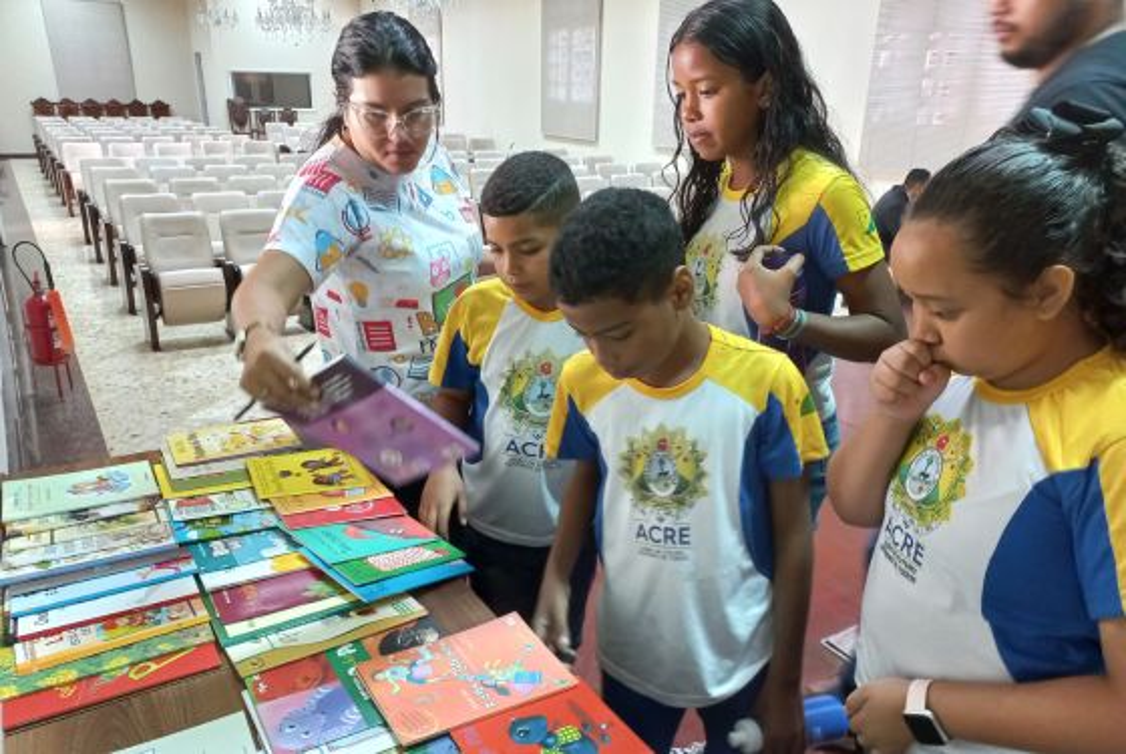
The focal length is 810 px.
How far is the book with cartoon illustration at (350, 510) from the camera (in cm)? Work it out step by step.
Endpoints: (282, 523), (402, 506)
Actual size ~ 19.7 cm
Size in pixels = sqrt((402 - 282)**2 + (523 - 506)**2) = 121 px
Depth = focal length * actual size / size in pixels = 810 * 19.7 / 121 = 131.9 cm
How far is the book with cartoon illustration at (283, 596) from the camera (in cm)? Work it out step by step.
Endpoints: (215, 617), (340, 586)
Actual size ~ 17.6 cm
Size in pixels = sqrt((340 - 215)**2 + (617 - 586)**2) = 129 px
Depth = focal length * actual size / size in pixels = 810 * 17.6 / 129 = 110.5 cm
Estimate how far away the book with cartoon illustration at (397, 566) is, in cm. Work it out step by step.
Endpoints: (342, 576), (457, 548)
Actual size ~ 17.1 cm
Size in pixels = sqrt((457 - 342)**2 + (576 - 548)**2) = 118 px
Depth = focal length * actual size / size in pixels = 810 * 17.1 / 118 = 117.4 cm
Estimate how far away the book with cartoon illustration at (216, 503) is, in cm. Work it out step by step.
Endpoints: (169, 514), (263, 501)
Actual size ~ 15.4 cm
Size in pixels = sqrt((263 - 169)**2 + (514 - 501)**2) = 95 px
Depth = focal length * actual size / size in pixels = 810 * 15.4 / 95 = 131.3 cm
